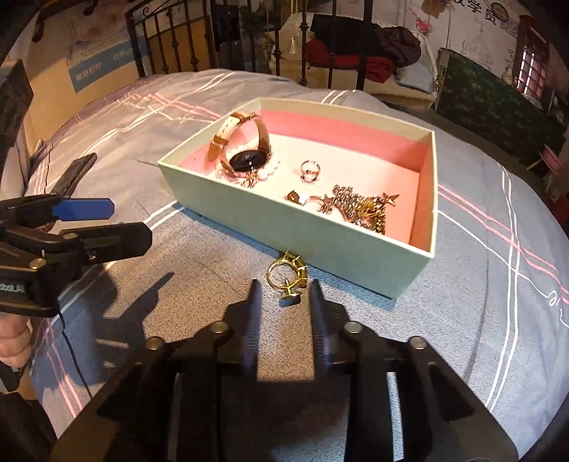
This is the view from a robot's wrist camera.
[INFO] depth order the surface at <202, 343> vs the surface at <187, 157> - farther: the surface at <187, 157>
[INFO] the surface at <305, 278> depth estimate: 132 millimetres
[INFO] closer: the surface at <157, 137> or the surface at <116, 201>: the surface at <116, 201>
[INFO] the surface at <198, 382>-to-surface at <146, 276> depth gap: 86 millimetres
